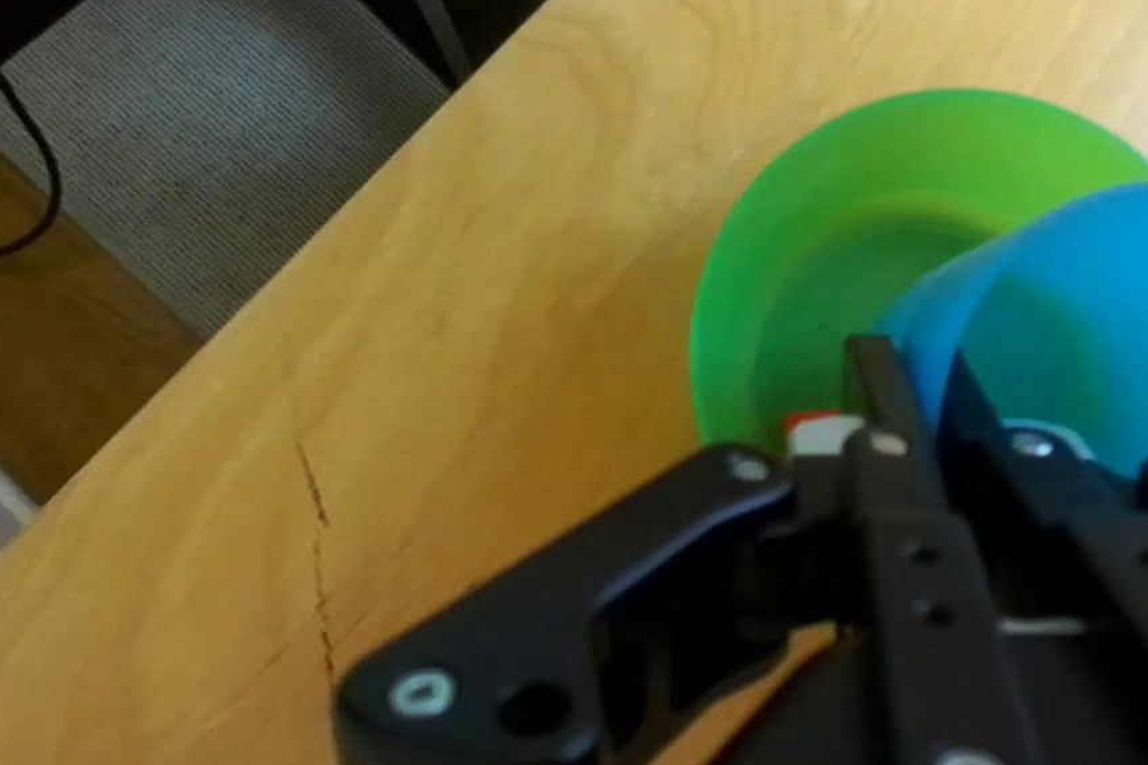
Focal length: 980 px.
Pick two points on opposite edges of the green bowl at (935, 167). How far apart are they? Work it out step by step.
Actual span ≈ 9.7 cm
Edges: (690, 364), (1053, 106)
Span in pixels = √((1053 − 690)² + (364 − 106)²) = 445 px
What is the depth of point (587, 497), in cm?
24.4
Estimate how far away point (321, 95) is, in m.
1.05
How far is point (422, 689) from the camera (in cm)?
8.5
